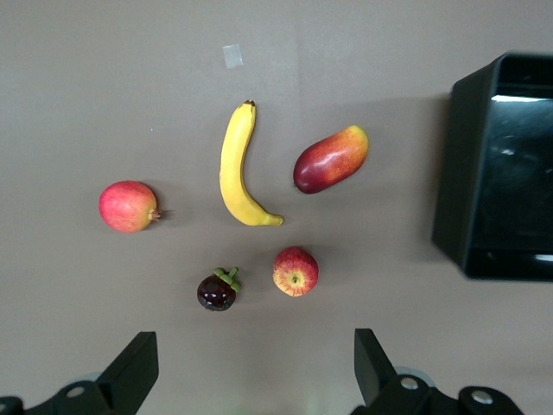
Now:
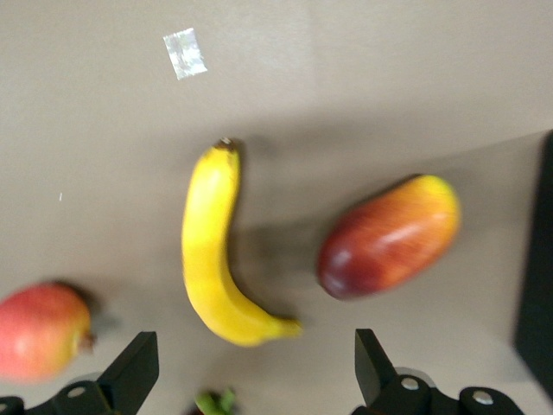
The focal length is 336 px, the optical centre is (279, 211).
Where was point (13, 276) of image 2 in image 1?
[113, 179]
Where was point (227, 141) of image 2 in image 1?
[251, 101]
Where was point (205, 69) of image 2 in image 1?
[242, 64]
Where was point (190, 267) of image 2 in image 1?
[224, 168]
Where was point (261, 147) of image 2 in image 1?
[268, 108]
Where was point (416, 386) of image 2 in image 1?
on the gripper
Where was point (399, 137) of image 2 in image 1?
[342, 107]
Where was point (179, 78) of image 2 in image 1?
[228, 68]
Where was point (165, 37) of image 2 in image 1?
[223, 47]
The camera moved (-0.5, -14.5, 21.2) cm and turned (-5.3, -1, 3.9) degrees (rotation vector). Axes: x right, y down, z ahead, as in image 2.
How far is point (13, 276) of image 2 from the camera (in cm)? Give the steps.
Match in image 1: (113, 179)
Lens distortion: small
With the camera's turn undone = (113, 179) rotated by (5.3, 1, -3.9) degrees = (116, 159)
Shift in y = 159 − 276 = -117 px
Pixels from centre = 159 − 211 = -52 px
Depth = (focal length × move down − pixels from centre × move ahead) / shift = (336 × (-14.5) − (-52) × 21.2) / (-117) = (-4872 − (-1102.4)) / (-117) = -3769.6 / (-117) = 32.2 cm
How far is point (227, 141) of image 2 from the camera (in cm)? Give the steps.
Match in image 1: (251, 101)
Lens distortion: small
With the camera's turn undone = (251, 101) rotated by (5.3, 1, -3.9) degrees = (247, 68)
Shift in y = 68 − 141 = -73 px
Pixels from centre = 68 − 211 = -143 px
Depth = (focal length × move down − pixels from centre × move ahead) / shift = (336 × (-14.5) − (-143) × 21.2) / (-73) = (-4872 − (-3031.6)) / (-73) = -1840.4 / (-73) = 25.2 cm
